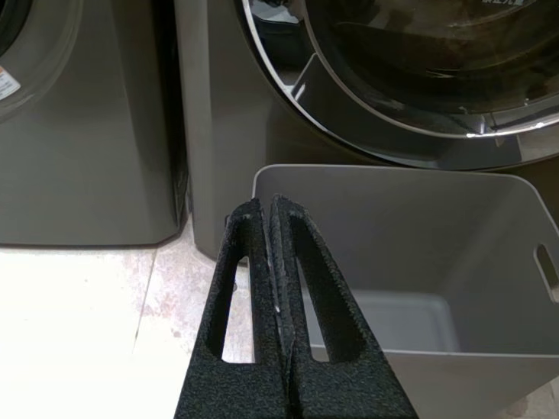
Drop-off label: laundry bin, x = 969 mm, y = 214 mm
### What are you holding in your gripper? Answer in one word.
Nothing

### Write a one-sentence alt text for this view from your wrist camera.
A black two-fingered gripper points toward an empty grey bin in front of a front-loading laundry machine.

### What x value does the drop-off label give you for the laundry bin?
The label gives an x value of 969 mm.

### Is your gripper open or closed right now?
Closed, or nearly so

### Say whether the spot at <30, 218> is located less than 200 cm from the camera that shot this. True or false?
True.

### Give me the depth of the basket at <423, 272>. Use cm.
I'd say 80.0 cm.

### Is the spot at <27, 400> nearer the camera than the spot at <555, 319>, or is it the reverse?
That would be the spot at <555, 319>.

